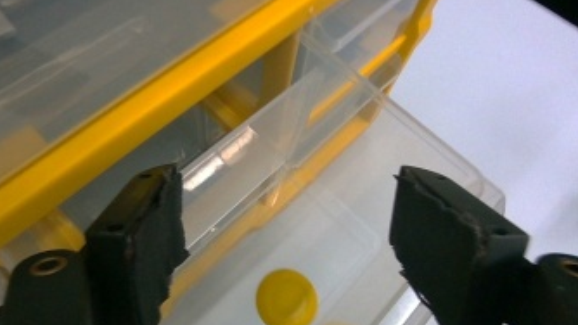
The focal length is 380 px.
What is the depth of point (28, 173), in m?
0.093
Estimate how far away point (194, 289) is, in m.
0.287
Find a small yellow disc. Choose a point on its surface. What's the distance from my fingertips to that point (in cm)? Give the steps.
Where the fingertips would meet: at (284, 205), depth ≈ 11.4 cm
Small yellow disc: at (286, 303), depth ≈ 16.8 cm
Forward = object depth − fingertip depth = 16.8 − 11.4 = 5.4 cm
Right of the fingertips ≈ 0.5 cm
Down from the fingertips ≈ 4.8 cm
Total distance = √(forward² + right² + down²) = √(5.4² + 0.5² + 4.8²) = 7.2 cm
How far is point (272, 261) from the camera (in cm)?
30.0
